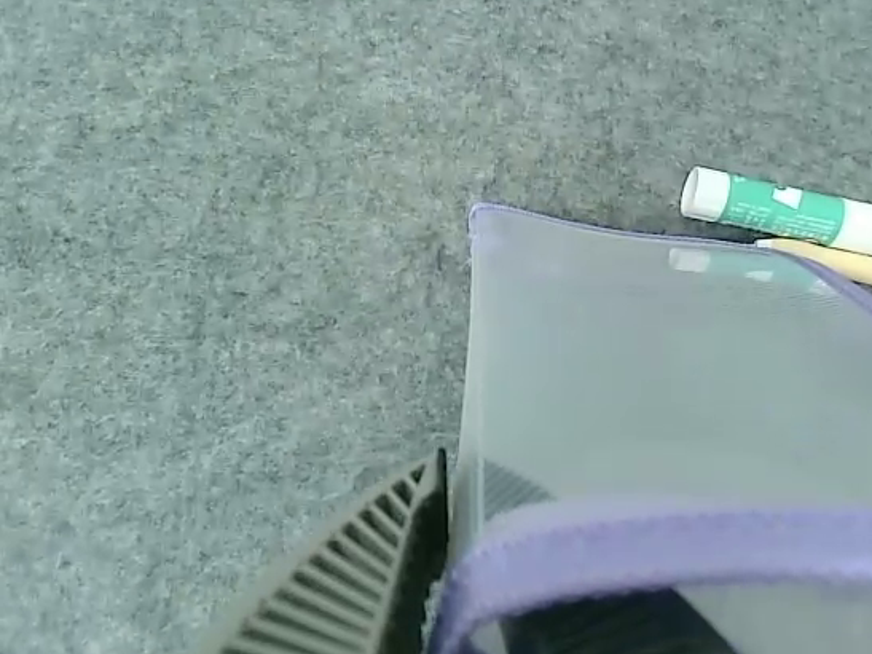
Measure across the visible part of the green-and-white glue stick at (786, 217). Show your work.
True size ≈ 1.8 cm
Edges: (783, 235), (792, 188)
Size in pixels = √((792 - 783)² + (235 - 188)²) = 48 px
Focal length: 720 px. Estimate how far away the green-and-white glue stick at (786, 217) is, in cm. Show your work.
Depth = focal length × true size / size in pixels = 720 × 1.8 / 48 = 27.0 cm
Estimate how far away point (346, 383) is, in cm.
26.3
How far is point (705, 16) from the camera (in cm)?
31.3
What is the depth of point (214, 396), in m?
0.26
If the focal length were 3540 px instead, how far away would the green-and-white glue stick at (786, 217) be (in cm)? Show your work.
Depth = focal length × true size / size in pixels = 3540 × 1.8 / 48 = 132.8 cm
